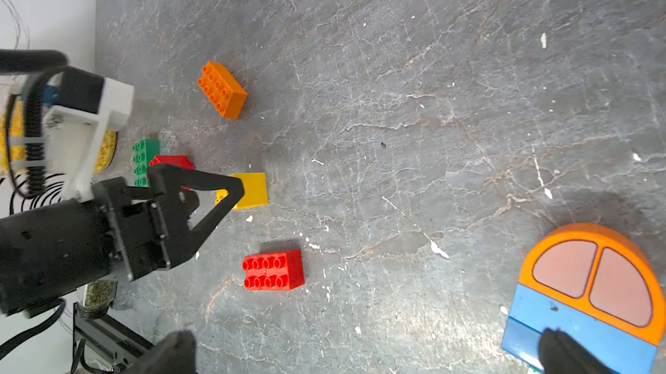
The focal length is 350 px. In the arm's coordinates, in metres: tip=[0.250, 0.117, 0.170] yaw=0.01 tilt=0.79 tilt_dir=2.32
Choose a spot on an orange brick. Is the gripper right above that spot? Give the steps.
Orange brick: at (218, 84)
Where the gripper would land: (512, 252)
Error right in the picture ~ -0.300 m
Error up in the picture ~ 0.141 m
Picture right, in the arm's axes = (cos(yaw), sin(yaw)) = (cos(0.01), sin(0.01)) = (1.000, 0.010)
Picture up, in the arm's axes = (-sin(yaw), cos(yaw)) = (-0.010, 1.000)
Move = error right * picture right + error up * picture up = -0.300 * (1.000, 0.010) + 0.141 * (-0.010, 1.000) = (-0.301, 0.138) m
Target = tip + move = (0.250, 0.117) + (-0.301, 0.138) = (-0.051, 0.255) m
Distance to move = sqrt((-0.301)**2 + 0.138**2) = 0.331 m
Lined up (within 0.02 m)? 0.331 >= 0.02, so no
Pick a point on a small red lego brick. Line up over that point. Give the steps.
Small red lego brick: at (275, 273)
Where the gripper would land: (512, 252)
Error right in the picture ~ -0.212 m
Error up in the picture ~ -0.039 m
Picture right, in the arm's axes = (cos(yaw), sin(yaw)) = (cos(0.01), sin(0.01)) = (1.000, 0.010)
Picture up, in the arm's axes = (-sin(yaw), cos(yaw)) = (-0.010, 1.000)
Move = error right * picture right + error up * picture up = -0.212 * (1.000, 0.010) + (-0.039) * (-0.010, 1.000) = (-0.212, -0.041) m
Target = tip + move = (0.250, 0.117) + (-0.212, -0.041) = (0.038, 0.076) m
Distance to move = sqrt((-0.212)**2 + (-0.041)**2) = 0.216 m
Lined up before the move (within 0.02 m)? 0.216 >= 0.02, so no
